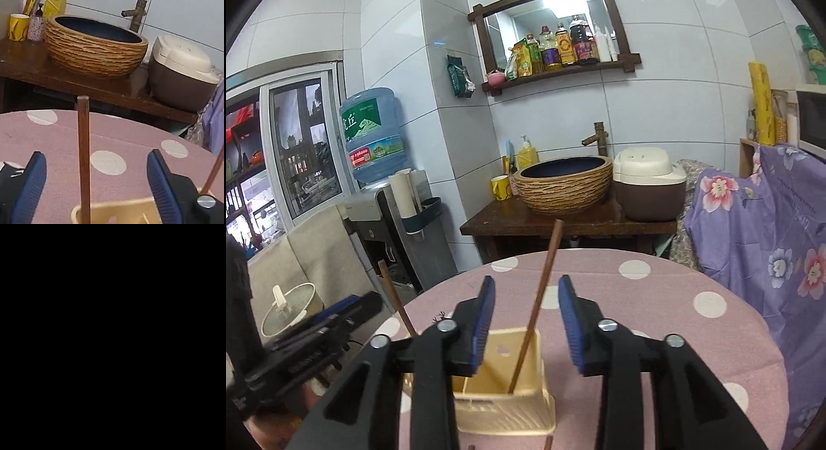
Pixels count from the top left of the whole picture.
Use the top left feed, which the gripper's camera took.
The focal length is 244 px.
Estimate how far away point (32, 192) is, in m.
0.094
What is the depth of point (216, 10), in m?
1.052
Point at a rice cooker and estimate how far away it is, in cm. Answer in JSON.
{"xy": [179, 69], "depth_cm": 68.7}
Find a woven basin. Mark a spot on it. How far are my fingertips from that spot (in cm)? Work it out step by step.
Where the fingertips would meet: at (96, 157), depth ≈ 13.1 cm
Woven basin: at (96, 45), depth ≈ 72.6 cm
Ahead = object depth - fingertip depth = 72.6 - 13.1 = 59.5 cm
Right of the fingertips ≈ -0.1 cm
Down from the fingertips ≈ -18.0 cm
Straight-line distance = sqrt(ahead^2 + right^2 + down^2) = sqrt(59.5^2 + (-0.1)^2 + (-18.0)^2) = 62.2 cm
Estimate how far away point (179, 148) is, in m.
0.558
